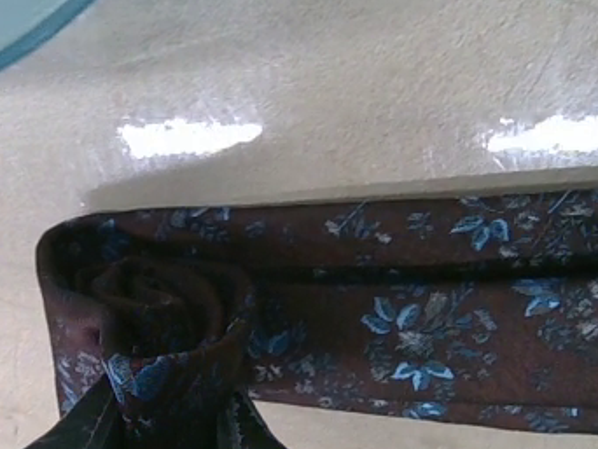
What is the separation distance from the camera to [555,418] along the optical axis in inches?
6.21

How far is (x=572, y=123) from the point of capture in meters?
0.147

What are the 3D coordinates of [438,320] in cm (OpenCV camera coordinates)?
(3.0, 2.2, 15.5)

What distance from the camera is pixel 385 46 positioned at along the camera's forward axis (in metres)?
0.146

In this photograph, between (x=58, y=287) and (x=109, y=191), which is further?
(x=109, y=191)

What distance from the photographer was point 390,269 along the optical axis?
15.9 cm

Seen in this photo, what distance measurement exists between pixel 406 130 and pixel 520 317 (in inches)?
1.84

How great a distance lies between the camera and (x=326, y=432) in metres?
0.191

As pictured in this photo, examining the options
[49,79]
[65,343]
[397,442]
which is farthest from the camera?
[397,442]

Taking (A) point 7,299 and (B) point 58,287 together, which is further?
(A) point 7,299

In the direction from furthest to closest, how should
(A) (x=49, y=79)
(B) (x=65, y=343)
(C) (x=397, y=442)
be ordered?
(C) (x=397, y=442)
(A) (x=49, y=79)
(B) (x=65, y=343)

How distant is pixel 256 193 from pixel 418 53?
4.7cm

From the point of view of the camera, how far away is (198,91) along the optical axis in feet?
0.512

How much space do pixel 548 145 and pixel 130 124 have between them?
0.092 m

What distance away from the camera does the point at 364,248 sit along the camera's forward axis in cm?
15.7

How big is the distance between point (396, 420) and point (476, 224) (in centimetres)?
6.4

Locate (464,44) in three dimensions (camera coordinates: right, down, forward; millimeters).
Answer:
(32, -35, 144)

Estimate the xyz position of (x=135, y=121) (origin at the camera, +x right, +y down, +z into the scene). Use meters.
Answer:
(-0.039, -0.025, 0.161)

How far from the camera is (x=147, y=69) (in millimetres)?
156

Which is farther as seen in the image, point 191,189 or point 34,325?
point 34,325

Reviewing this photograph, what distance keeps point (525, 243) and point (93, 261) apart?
3.89 inches

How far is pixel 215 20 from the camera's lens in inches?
5.87

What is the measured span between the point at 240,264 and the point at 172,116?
39 mm
